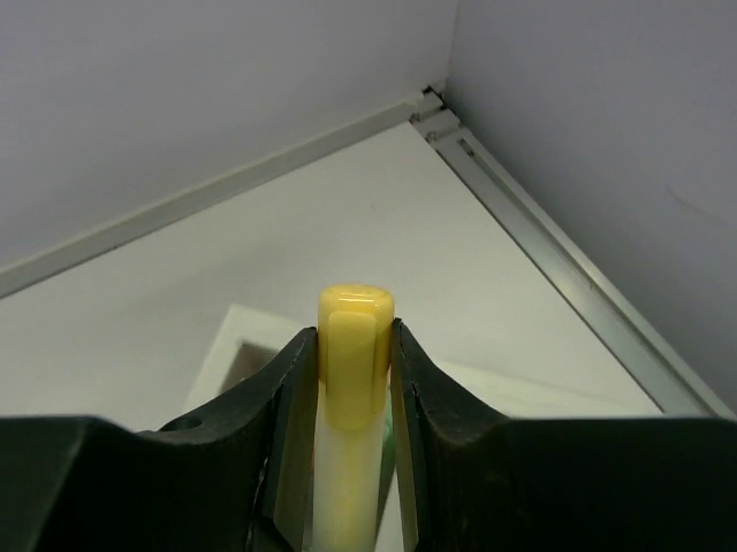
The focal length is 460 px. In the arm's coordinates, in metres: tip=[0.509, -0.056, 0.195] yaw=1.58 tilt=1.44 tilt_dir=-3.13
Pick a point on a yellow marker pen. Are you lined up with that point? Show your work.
Yellow marker pen: at (357, 313)
Where the gripper would land if it went straight down: (354, 338)
Offset right in the picture ≈ 0.002 m
Offset up in the picture ≈ 0.000 m
Picture right, in the arm's axes = (cos(yaw), sin(yaw)) = (cos(1.58), sin(1.58)) = (-0.009, 1.000)
Picture up, in the arm's axes = (-sin(yaw), cos(yaw)) = (-1.000, -0.009)
Move = offset right × picture right + offset up × picture up = 0.002 × (-0.009, 1.000) + 0.000 × (-1.000, -0.009) = (0.000, 0.002) m
Goal = tip + move = (0.509, -0.056) + (0.000, 0.002) = (0.509, -0.054) m
Length of the move = √(0.000² + 0.002²) = 0.002 m
Lined up (within 0.02 m)? 0.002 < 0.02, so yes
